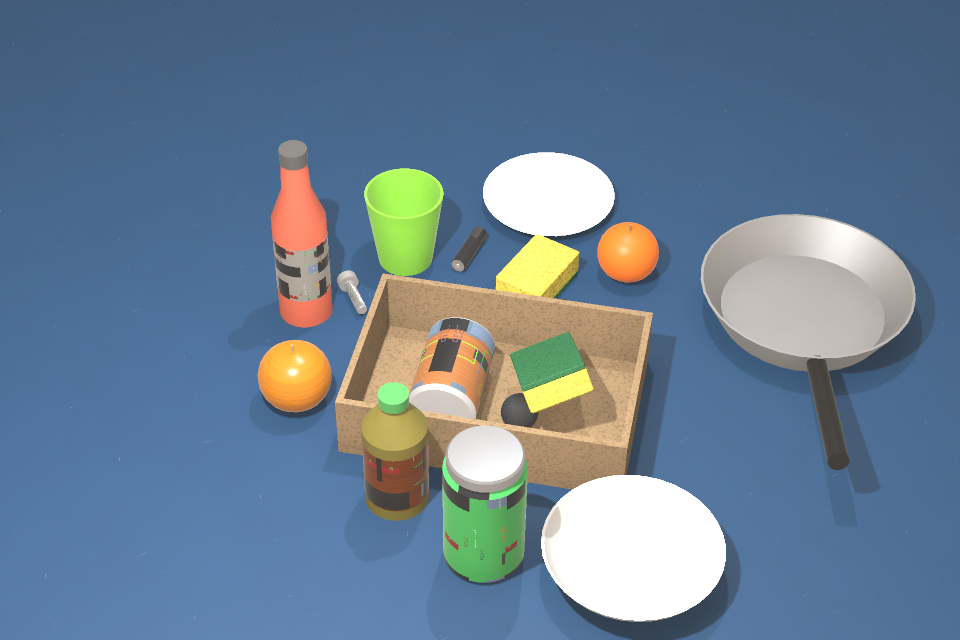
Need depth of the sponge at (540, 269) from the camera. (in m) Tell me briefly.

Roughly 1.92 m from the viewpoint.

camera distance: the bottle at (395, 455) less than pixel (274, 171)?

yes

In this picture, how far from the camera is the can at (453, 368), in m? Tell me briefly.

Roughly 1.75 m from the viewpoint.

Which would the camera see as farther away: pixel (840, 230) or pixel (380, 517)? Tell me briefly.

Probably pixel (840, 230).

From the camera's point of view, is pixel (826, 439) more than 2 m away?

no

How far apart are the sponge at (540, 269) and pixel (380, 517) in real space, point to point, in m? Tell me briefly.

The distance is about 0.38 m.

What is the direct line distance between the bottle at (395, 455) and the can at (453, 368), in m? Tell me briefly.

Approximately 0.15 m.

How do pixel (583, 227) and pixel (466, 450) compare, which is closer to the camera? Tell me briefly.

Looks like pixel (466, 450).

